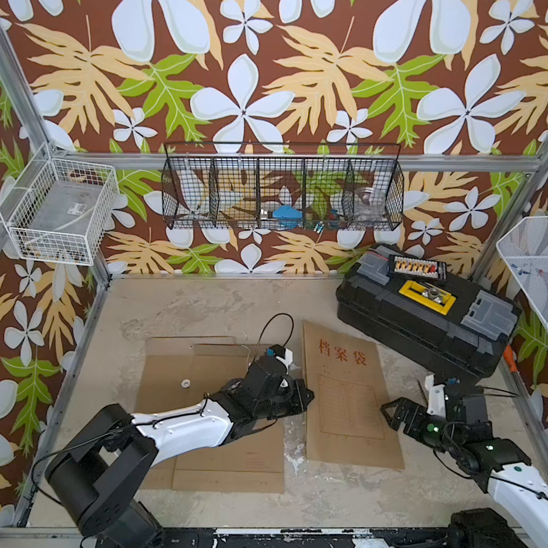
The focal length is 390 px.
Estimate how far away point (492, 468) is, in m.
0.573
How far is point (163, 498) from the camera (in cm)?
82.4
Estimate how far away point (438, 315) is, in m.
0.908
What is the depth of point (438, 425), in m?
0.724
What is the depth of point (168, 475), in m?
0.841
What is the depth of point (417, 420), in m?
0.753
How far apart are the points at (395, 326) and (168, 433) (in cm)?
64.5
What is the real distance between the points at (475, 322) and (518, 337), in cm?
28.6
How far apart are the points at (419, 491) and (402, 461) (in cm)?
6.8
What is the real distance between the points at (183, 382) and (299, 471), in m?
0.358
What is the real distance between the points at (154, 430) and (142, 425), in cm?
1.8
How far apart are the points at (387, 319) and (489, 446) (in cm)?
41.9
